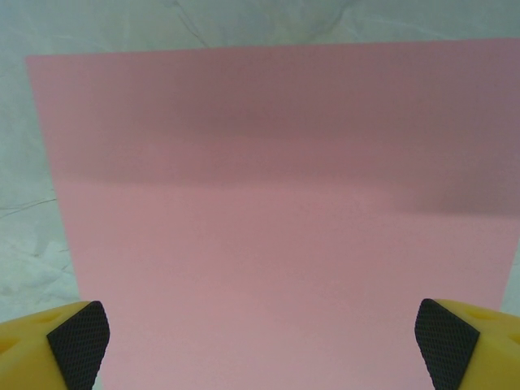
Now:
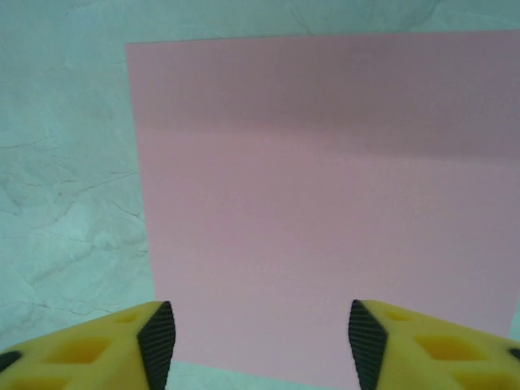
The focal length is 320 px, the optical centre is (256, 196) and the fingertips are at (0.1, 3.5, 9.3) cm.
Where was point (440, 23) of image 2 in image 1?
[350, 31]
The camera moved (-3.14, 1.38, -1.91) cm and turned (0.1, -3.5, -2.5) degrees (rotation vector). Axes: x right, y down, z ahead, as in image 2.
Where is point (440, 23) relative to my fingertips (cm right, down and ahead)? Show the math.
Same point in image 1: (350, 31)
Lens distortion: small
With the camera's turn undone = (350, 31) rotated by (-0.1, 3.5, 2.5) degrees = (379, 33)
Shift in x = 379 - 440 = -61 px
Pixels from centre = 379 - 256 = 123 px
Depth = (focal length * move right - pixels from centre * move ahead) / shift = (320 * (-3.14) - 123 * (-1.91)) / (-61) = (-1004.8 - (-234.93)) / (-61) = -769.87 / (-61) = 12.6 cm
Right of the camera = (x - centre x) * depth / focal length = (440 - 256) * 12.6 / 320 = 7.2 cm
Down from the camera = (y - centre y) * depth / focal length = (23 - 196) * 12.6 / 320 = -6.8 cm
Offset = (right, down, depth) - fingertips = (7.2, -6.8, 12.6) - (0.1, 3.5, 9.3) = (7.1, -10.3, 3.3) cm
Between the fingers? no
